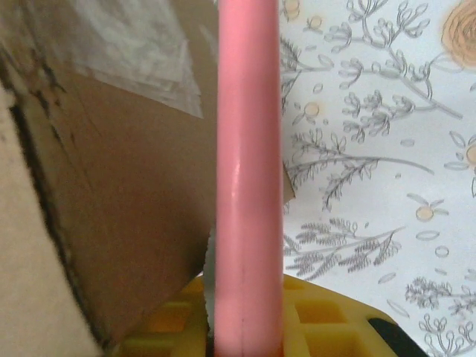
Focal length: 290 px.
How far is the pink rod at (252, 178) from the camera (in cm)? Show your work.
Real size ≈ 1.3 cm
Edges: (217, 178), (282, 178)
Apparent size = 282 - 217 = 65 px
Distance = focal length × real size / apparent size = 290 × 1.3 / 65 = 5.8 cm
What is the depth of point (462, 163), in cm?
15.8
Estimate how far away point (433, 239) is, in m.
0.16
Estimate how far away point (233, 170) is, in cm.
5.5
